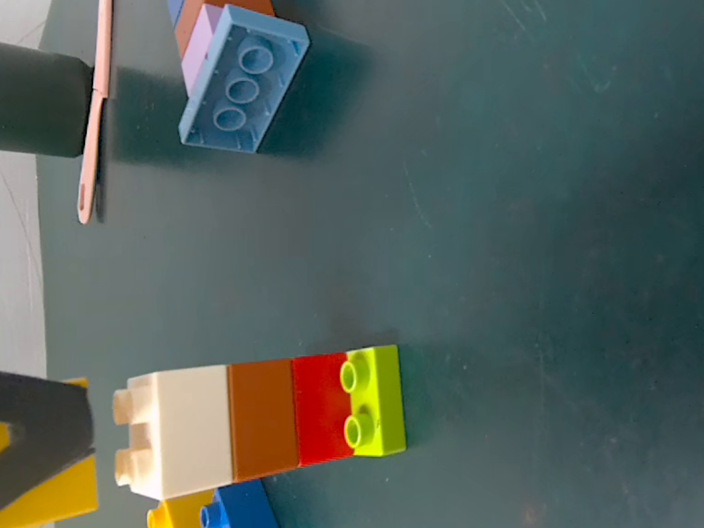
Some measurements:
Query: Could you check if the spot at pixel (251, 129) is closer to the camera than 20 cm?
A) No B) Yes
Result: A) No
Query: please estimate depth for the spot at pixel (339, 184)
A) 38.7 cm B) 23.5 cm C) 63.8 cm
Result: B) 23.5 cm
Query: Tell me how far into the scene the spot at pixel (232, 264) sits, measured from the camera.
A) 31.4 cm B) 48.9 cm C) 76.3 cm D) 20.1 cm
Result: A) 31.4 cm
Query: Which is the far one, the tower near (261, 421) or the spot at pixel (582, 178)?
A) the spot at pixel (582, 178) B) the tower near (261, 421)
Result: B) the tower near (261, 421)
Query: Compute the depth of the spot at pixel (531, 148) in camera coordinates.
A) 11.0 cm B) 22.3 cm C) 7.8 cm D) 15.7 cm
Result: D) 15.7 cm
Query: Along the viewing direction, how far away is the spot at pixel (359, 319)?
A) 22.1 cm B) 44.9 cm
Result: A) 22.1 cm
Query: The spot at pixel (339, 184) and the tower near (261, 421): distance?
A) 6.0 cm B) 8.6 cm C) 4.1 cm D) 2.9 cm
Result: B) 8.6 cm
